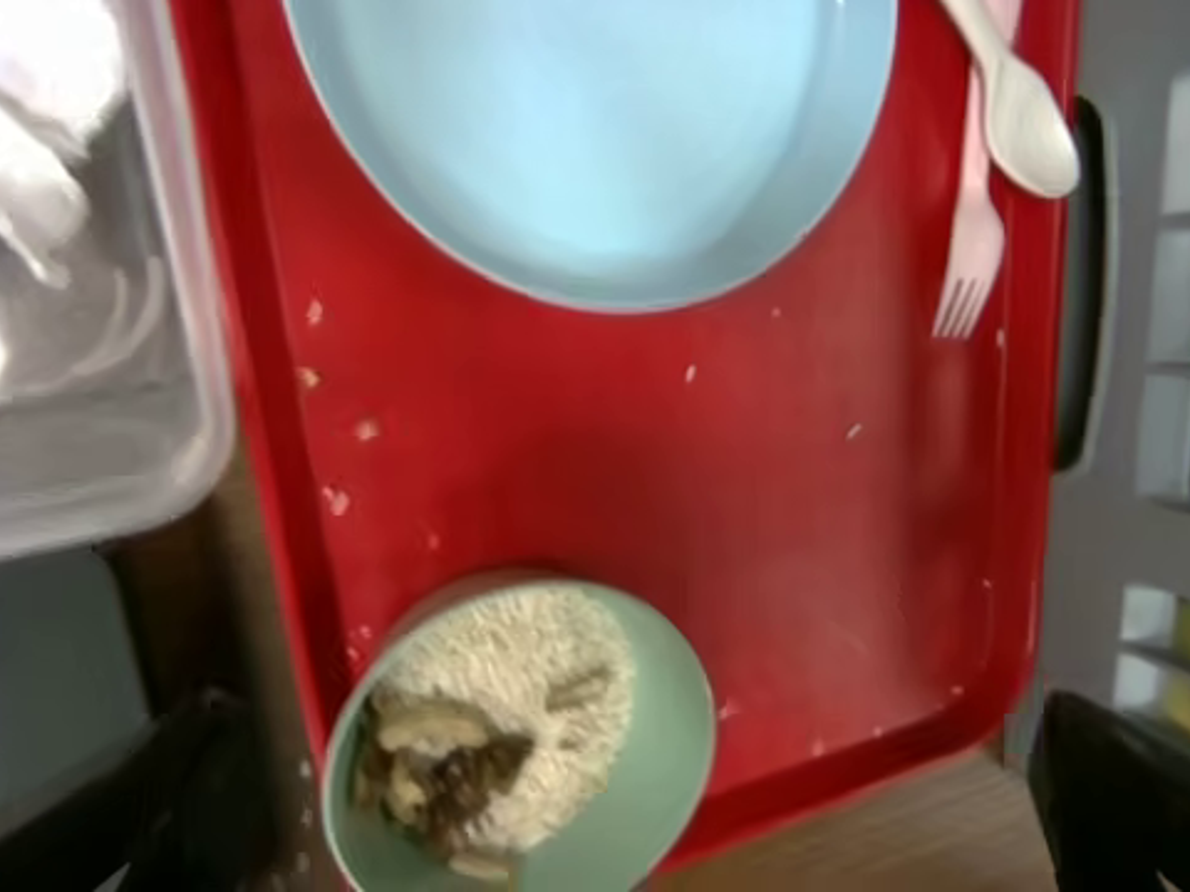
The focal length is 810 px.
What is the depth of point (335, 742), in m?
0.217
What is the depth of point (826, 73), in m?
0.271
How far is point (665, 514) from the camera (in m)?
0.291
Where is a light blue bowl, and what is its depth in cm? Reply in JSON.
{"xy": [611, 139], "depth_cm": 25.4}
